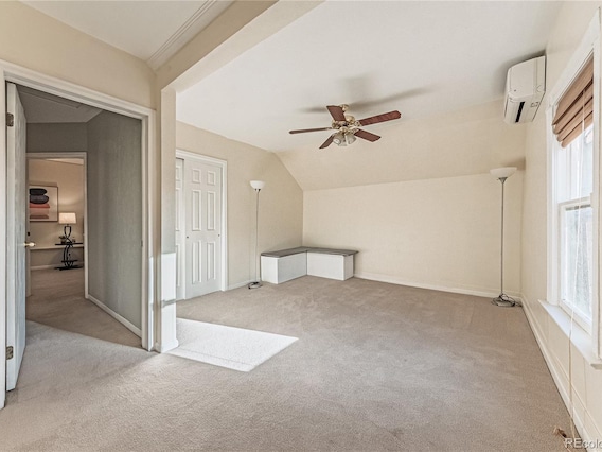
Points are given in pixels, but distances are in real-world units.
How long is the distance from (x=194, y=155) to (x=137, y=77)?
168 centimetres

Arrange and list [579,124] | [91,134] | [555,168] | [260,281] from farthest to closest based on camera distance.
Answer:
[260,281]
[91,134]
[555,168]
[579,124]

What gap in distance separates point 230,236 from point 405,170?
10.6 ft

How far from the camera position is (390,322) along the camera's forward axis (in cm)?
318

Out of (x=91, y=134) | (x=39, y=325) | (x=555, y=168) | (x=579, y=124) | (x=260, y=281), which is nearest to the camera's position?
(x=579, y=124)

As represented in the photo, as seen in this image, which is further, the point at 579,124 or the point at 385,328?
the point at 385,328

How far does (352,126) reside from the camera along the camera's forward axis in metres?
3.14

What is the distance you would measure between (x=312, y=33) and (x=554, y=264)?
2549 mm

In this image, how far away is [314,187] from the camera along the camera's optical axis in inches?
239

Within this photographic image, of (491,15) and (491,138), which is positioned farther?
(491,138)

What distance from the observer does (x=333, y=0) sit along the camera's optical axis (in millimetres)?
1717

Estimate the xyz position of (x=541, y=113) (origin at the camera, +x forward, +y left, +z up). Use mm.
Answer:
(2598, -2232, 1053)

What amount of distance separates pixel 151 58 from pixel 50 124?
2.75 m

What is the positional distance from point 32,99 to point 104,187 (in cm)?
120

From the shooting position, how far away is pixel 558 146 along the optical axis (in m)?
2.18

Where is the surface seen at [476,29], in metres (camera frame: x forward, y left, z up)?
(2.03, -1.28, 1.44)

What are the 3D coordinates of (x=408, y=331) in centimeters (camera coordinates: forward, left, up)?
(290, -113, -111)

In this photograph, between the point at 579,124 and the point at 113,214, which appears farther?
the point at 113,214

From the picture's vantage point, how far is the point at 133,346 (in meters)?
2.48

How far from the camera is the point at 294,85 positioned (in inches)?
110

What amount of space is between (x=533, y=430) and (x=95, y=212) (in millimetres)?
4679

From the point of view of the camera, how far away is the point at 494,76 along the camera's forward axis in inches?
107

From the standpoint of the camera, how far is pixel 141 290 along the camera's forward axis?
2594 millimetres
